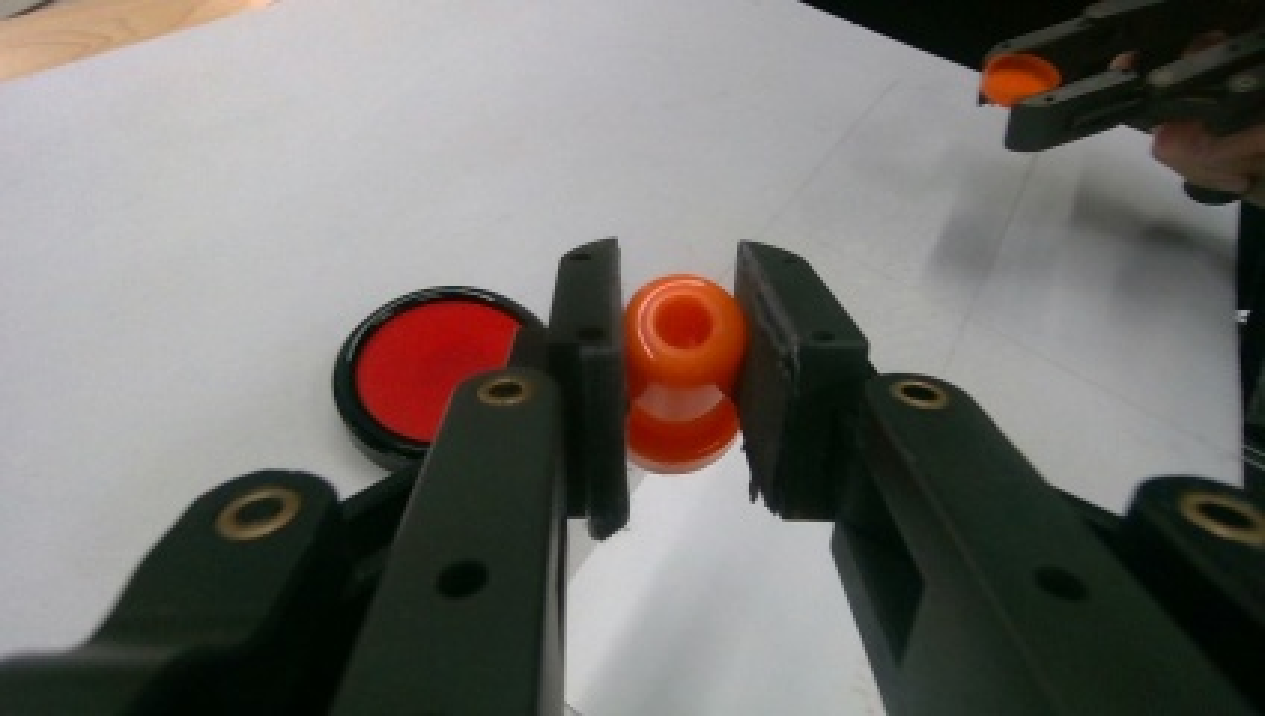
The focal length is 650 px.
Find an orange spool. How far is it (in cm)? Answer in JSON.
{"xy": [681, 317], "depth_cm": 10.4}
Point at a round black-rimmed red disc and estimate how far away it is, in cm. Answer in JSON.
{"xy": [434, 338], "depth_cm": 20.5}
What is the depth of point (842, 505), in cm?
8.4
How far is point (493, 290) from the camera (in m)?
0.24
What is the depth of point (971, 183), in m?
0.34
